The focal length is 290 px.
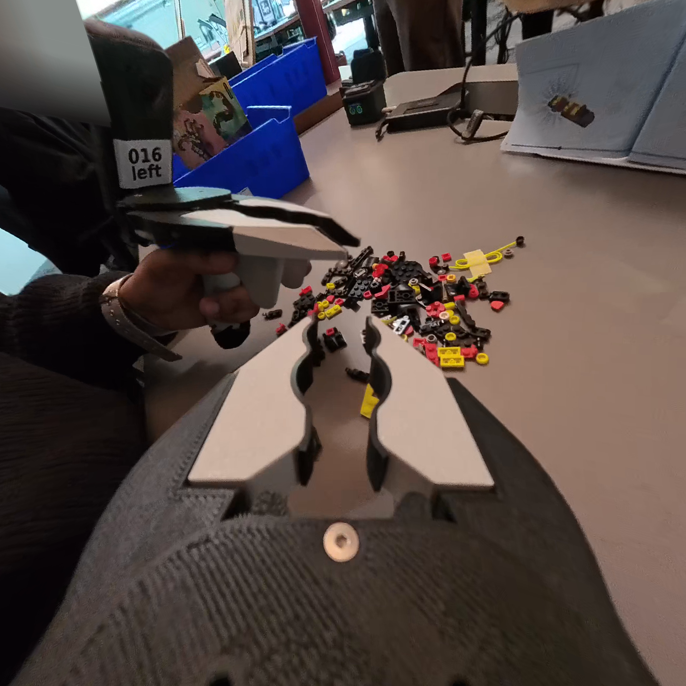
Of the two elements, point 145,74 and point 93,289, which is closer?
point 145,74

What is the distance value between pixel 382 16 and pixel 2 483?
1.950m

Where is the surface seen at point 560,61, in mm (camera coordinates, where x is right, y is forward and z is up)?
(212, 280, 274)

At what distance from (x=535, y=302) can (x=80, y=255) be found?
122.7 centimetres

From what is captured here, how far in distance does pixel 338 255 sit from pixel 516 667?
0.523 ft

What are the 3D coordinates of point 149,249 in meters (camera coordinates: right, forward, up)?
(-0.399, 0.594, 0.192)

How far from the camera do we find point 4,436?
0.609ft

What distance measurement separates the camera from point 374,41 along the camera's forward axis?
2.580 metres

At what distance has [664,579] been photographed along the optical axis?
0.123 metres

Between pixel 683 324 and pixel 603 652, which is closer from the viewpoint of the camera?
pixel 603 652

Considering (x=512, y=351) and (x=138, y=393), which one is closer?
(x=512, y=351)

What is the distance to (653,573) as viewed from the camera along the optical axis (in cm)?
12.5

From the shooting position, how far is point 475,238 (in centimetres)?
28.5

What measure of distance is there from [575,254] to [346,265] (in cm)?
20.8

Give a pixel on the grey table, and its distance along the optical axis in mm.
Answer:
(520, 208), 289 mm

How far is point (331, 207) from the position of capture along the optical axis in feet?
1.406

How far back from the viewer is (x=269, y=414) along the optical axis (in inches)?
3.12

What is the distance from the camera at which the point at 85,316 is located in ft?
0.851
